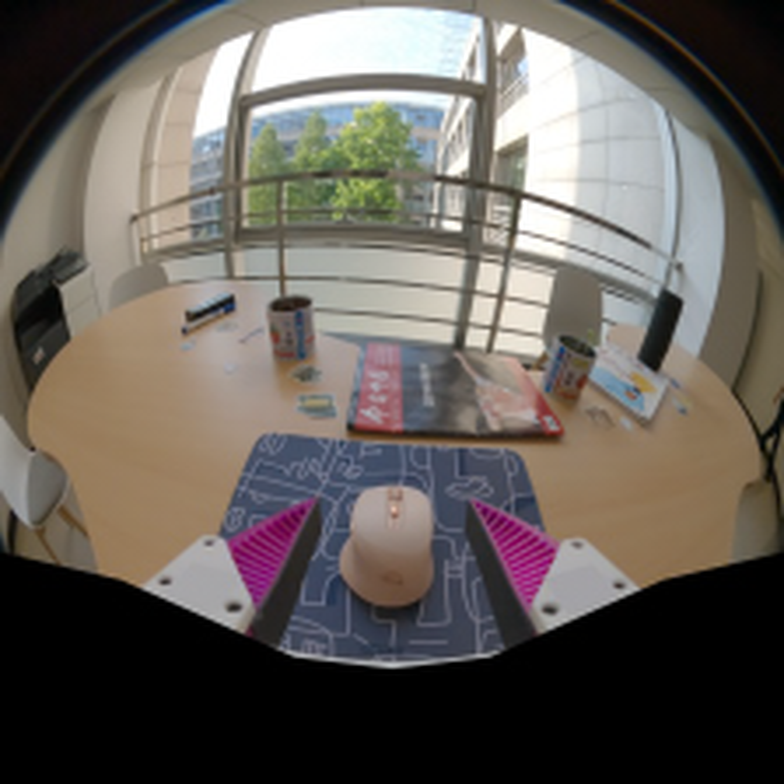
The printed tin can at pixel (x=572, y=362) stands 8.2 centimetres high.
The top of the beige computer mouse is 4.5 centimetres above the tabletop.
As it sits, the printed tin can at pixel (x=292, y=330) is 8.2 centimetres tall.
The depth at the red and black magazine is 40.9 centimetres.
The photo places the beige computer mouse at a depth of 19.0 centimetres.
